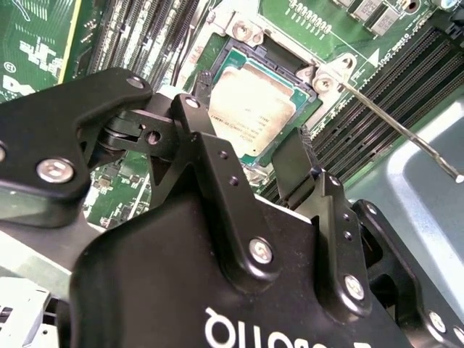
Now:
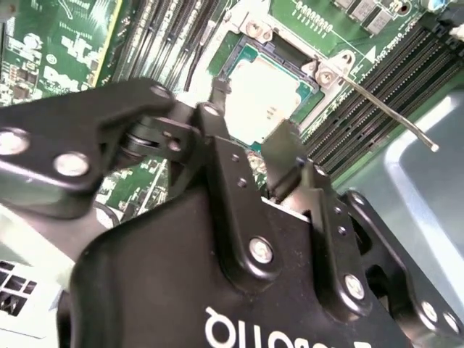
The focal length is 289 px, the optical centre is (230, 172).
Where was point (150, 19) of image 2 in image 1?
[121, 21]
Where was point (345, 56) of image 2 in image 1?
[345, 60]
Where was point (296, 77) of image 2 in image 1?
[291, 84]
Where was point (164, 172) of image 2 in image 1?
[148, 185]
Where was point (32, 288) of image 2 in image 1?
[6, 316]
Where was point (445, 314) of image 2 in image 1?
on the gripper
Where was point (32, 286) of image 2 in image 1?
[6, 313]
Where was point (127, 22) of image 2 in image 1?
[93, 26]
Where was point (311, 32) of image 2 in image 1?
[307, 34]
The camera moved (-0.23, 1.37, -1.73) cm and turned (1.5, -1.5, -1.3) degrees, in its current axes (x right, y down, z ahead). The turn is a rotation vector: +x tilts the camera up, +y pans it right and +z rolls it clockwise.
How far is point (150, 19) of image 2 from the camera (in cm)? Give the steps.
Same point in image 1: (121, 21)
Lens distortion: small
Corrected for the turn = (121, 21) rotated by (-1.5, 1.5, 1.3) degrees = (134, 30)
Disparity in x = 134 - 150 = -16 px
Pixels from centre = 134 - 230 = -96 px
Depth = (focal length · move right - pixels from centre · move ahead) / disparity = (289 · (-0.23) - (-96) · (-1.73)) / (-16) = (-66.47 - 166.08) / (-16) = -232.55 / (-16) = 14.5 cm
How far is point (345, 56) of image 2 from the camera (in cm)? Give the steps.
Same point in image 1: (345, 60)
Lens distortion: small
Corrected for the turn = (345, 60) rotated by (-1.5, 1.5, 1.3) degrees = (355, 70)
Disparity in y = 70 - 56 = 14 px
Pixels from centre = 70 - 172 = -102 px
Depth = (focal length · move down - pixels from centre · move ahead) / disparity = (289 · 1.37 - (-102) · (-1.73)) / 14 = (395.93 - 176.46) / 14 = 219.47 / 14 = 15.7 cm
